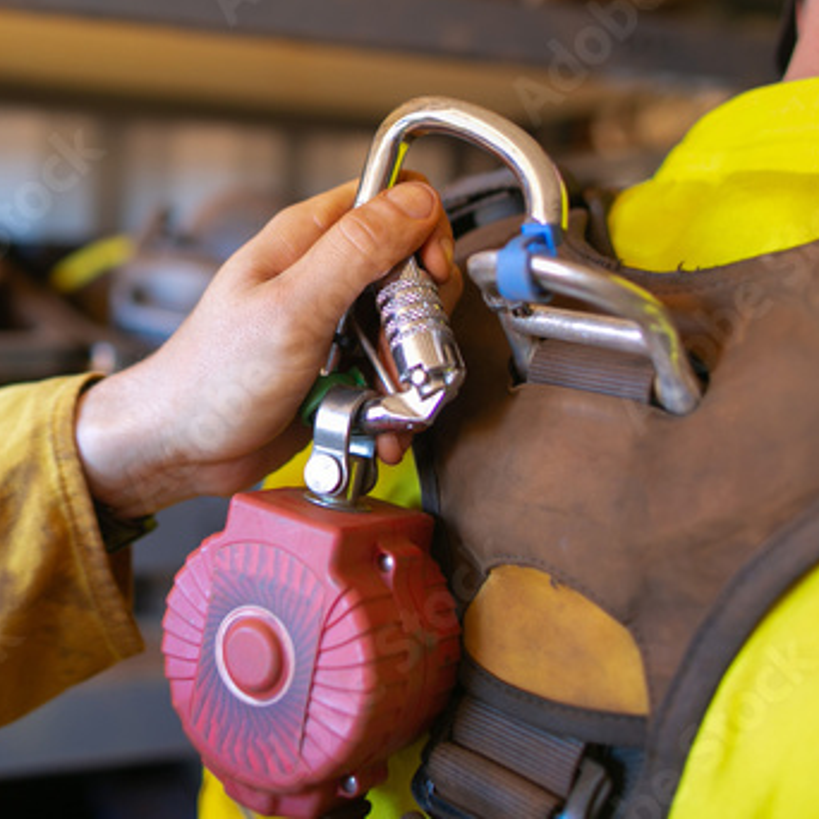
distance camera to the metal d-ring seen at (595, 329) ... 462 mm.
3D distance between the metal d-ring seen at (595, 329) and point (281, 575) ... 129 mm.
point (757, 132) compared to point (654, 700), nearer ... Point (654, 700).
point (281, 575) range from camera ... 473 mm.
